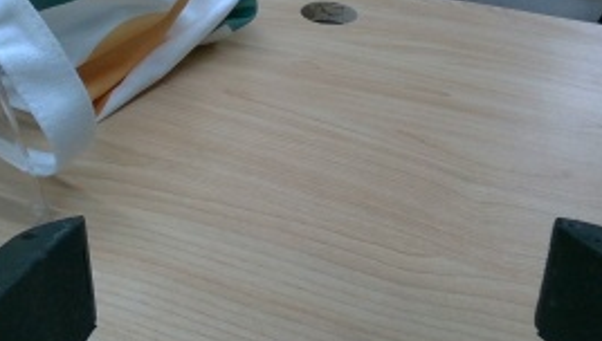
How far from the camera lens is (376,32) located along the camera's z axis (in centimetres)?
41.4

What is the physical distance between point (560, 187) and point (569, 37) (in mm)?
214

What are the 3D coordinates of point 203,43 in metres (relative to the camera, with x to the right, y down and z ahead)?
(-0.075, -0.097, 0.377)

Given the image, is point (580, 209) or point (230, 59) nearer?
point (580, 209)

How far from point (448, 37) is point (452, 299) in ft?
0.879

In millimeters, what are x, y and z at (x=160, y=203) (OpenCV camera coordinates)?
(-71, 16, 241)

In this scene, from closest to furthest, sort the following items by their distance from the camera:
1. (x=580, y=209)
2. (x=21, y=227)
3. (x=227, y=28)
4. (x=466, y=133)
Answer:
1. (x=21, y=227)
2. (x=580, y=209)
3. (x=466, y=133)
4. (x=227, y=28)

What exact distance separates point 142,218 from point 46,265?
16.5 cm

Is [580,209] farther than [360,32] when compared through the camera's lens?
No

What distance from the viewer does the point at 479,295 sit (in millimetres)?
213

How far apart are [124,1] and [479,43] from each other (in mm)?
280

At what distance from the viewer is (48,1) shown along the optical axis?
23.0 centimetres

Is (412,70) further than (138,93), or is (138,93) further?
(412,70)

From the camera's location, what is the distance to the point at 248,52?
0.373 metres

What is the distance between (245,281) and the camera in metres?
0.208

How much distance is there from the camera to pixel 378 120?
313 millimetres

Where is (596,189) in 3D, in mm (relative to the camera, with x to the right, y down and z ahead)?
(161, 11, 276)

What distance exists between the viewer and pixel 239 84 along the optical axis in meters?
0.335

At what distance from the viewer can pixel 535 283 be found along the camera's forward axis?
220 mm

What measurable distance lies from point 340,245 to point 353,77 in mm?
161

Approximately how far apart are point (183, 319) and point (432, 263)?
114mm

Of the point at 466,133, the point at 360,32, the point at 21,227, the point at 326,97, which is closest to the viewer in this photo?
the point at 21,227

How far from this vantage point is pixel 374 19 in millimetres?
436
